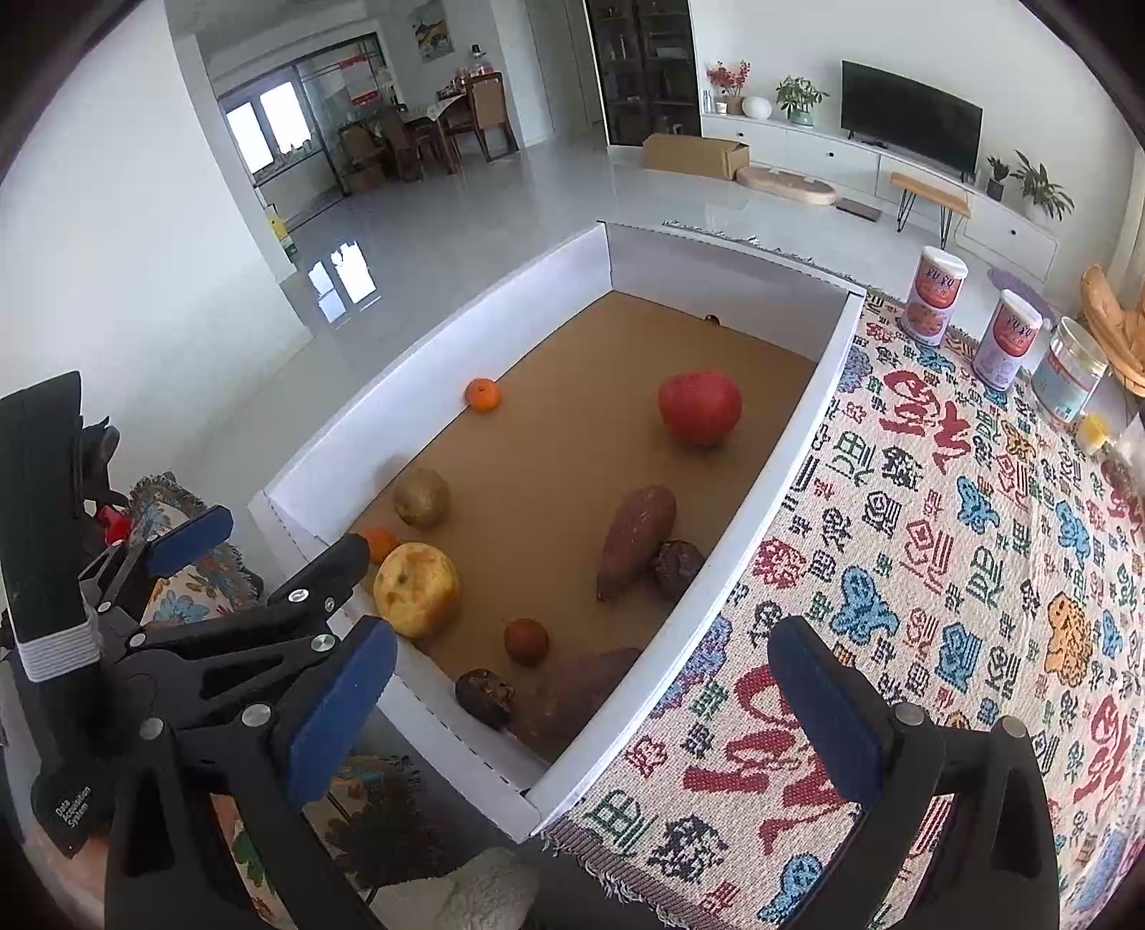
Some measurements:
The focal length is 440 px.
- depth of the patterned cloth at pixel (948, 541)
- ~26.2 cm
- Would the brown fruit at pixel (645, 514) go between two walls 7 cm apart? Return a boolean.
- true
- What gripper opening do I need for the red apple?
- ~6.2 cm
